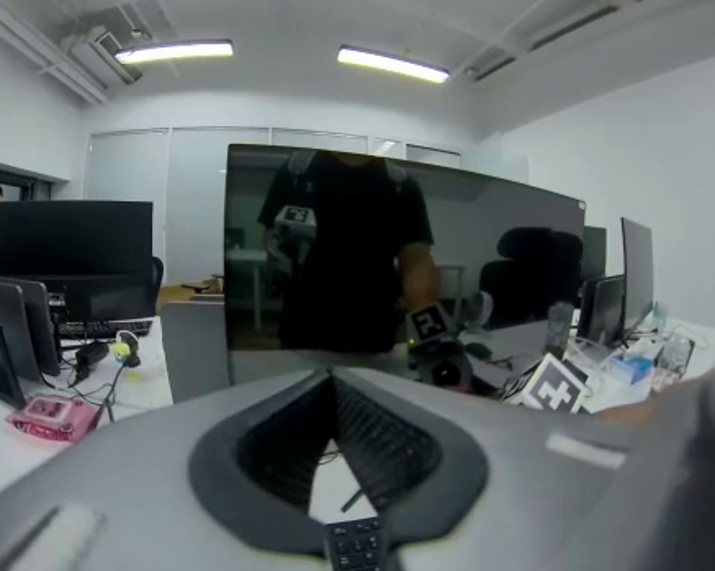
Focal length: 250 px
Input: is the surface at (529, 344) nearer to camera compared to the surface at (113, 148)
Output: Yes.
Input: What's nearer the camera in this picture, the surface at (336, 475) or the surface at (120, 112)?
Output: The surface at (336, 475).
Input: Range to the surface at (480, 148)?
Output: Around 2.60 m.
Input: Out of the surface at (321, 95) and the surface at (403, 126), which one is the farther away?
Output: The surface at (403, 126).
